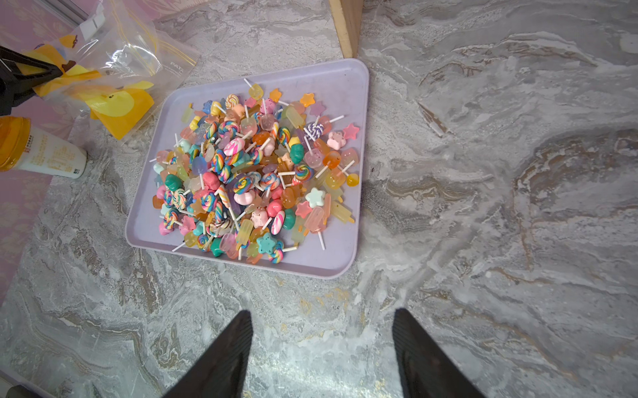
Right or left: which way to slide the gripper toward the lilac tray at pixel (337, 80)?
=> right
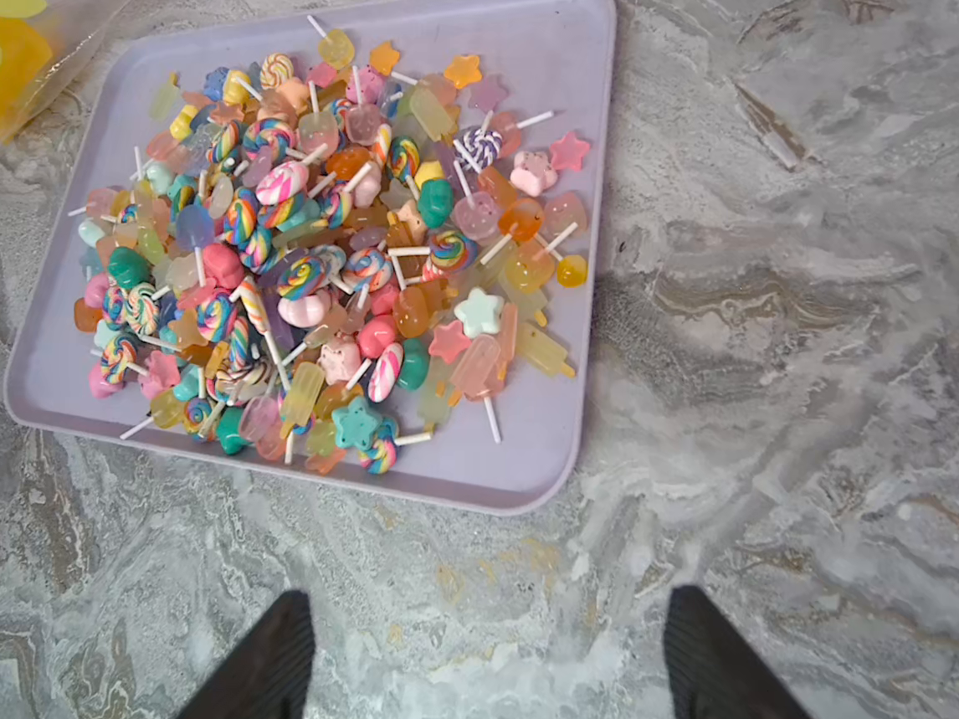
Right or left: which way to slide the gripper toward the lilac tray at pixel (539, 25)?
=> right
